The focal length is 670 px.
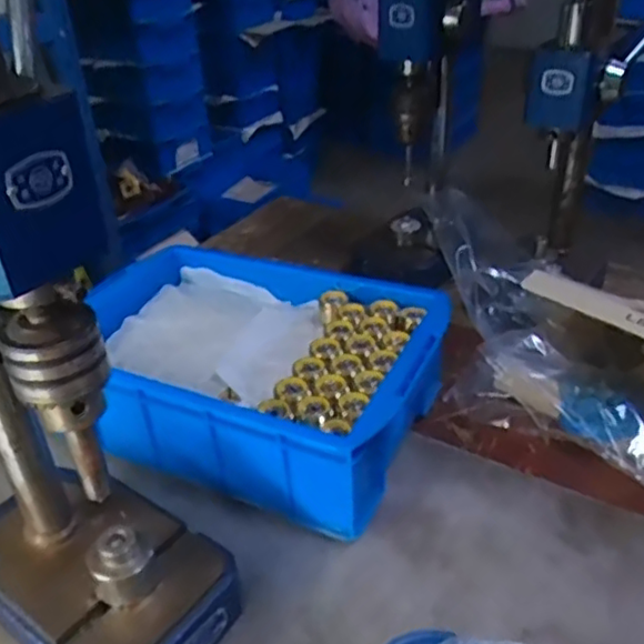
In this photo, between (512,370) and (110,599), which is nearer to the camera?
(110,599)

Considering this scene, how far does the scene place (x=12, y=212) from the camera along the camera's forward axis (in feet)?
0.93

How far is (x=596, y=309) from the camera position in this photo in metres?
0.60

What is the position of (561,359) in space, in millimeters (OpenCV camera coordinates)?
(219, 34, 616)

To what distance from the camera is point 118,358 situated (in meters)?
0.66

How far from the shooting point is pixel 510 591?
51.0 cm

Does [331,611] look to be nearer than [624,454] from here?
Yes

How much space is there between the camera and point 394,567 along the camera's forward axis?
20.91 inches

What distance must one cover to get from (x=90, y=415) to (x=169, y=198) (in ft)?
4.68

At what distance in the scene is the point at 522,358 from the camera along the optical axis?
0.63m

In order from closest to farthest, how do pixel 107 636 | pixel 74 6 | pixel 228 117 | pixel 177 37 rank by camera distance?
pixel 107 636 < pixel 74 6 < pixel 177 37 < pixel 228 117

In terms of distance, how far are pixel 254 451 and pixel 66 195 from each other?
0.948 ft

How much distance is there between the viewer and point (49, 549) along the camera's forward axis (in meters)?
0.49

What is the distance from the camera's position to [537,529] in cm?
55.2

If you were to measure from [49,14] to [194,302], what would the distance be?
820mm

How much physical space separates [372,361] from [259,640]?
238mm

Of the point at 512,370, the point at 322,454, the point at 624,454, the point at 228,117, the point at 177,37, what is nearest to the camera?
the point at 322,454

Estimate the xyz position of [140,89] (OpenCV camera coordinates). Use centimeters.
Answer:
(-46.9, -60.1, 173.9)

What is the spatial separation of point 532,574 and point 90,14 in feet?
5.21

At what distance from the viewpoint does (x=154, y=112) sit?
177.4cm

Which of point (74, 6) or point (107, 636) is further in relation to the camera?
point (74, 6)

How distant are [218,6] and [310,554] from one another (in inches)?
69.19

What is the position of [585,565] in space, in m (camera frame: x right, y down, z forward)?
(0.206, 0.190, 0.524)
